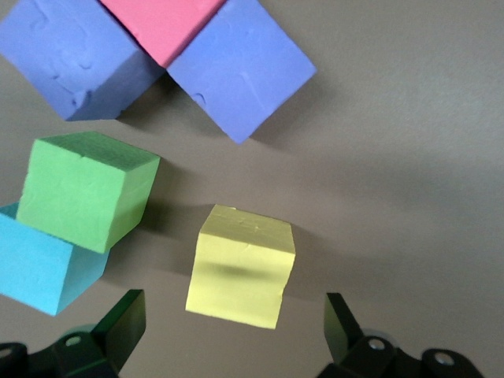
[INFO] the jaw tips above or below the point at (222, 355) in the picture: above
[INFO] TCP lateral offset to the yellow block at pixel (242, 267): right: 0.1 inches
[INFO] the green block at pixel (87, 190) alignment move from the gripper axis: left: 3.7 inches; up: 2.4 inches
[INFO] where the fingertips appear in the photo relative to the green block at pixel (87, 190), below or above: below
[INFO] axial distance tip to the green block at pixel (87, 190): 1.2 inches
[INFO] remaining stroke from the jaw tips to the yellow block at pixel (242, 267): 1.3 inches
